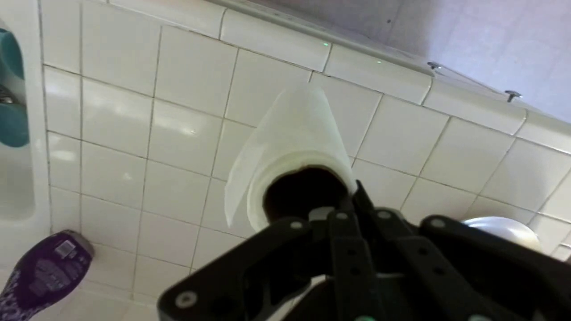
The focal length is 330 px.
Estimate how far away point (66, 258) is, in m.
0.61
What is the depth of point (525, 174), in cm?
53.2
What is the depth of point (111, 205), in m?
0.62
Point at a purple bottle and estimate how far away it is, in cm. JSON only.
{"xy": [51, 272], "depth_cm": 57.9}
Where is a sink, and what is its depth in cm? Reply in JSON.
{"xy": [41, 187], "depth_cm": 60.5}
